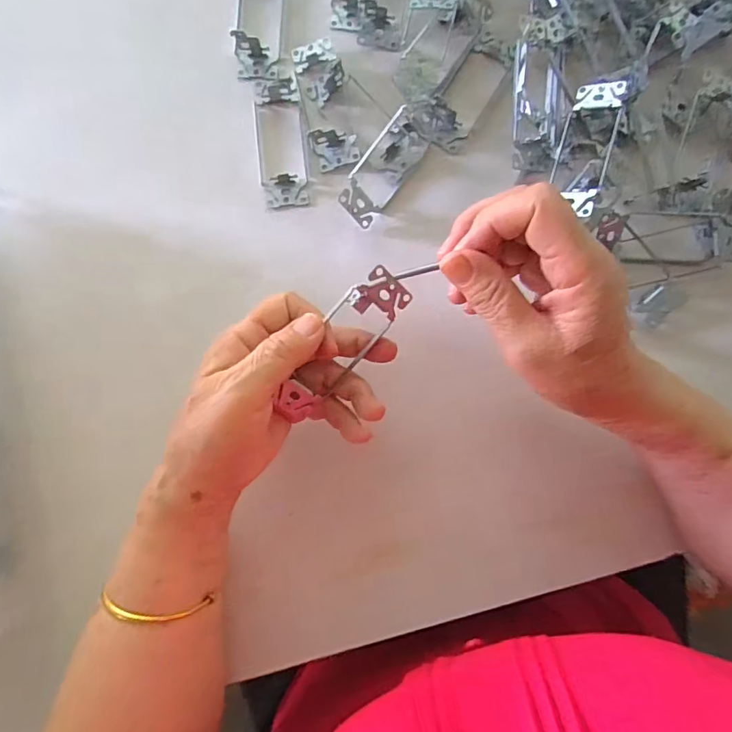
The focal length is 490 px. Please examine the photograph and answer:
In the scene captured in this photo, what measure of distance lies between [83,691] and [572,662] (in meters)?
0.27

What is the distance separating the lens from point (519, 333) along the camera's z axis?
0.25 meters

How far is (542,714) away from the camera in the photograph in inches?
9.04

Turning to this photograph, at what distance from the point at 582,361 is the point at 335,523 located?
21.5 centimetres

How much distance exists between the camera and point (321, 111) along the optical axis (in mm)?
392

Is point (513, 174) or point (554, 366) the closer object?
point (554, 366)

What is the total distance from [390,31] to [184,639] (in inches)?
18.35

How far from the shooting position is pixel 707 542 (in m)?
0.31

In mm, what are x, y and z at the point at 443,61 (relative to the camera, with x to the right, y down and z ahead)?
(62, -241, 389)

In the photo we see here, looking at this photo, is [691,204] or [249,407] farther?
[691,204]

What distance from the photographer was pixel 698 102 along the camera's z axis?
1.241ft

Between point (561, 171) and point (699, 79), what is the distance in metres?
0.12

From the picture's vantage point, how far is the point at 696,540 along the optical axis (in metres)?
0.32

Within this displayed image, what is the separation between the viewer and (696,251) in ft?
1.23

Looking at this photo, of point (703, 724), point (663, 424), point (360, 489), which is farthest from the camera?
point (360, 489)

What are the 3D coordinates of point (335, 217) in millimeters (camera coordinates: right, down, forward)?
(-23, -115, 382)

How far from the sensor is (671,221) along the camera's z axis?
0.38m

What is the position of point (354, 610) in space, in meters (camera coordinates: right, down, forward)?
(-0.009, 0.182, 0.362)

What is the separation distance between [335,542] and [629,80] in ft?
1.32

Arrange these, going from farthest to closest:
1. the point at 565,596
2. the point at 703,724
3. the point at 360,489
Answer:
1. the point at 565,596
2. the point at 360,489
3. the point at 703,724

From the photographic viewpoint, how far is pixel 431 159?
38.3 centimetres

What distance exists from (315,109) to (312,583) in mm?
367
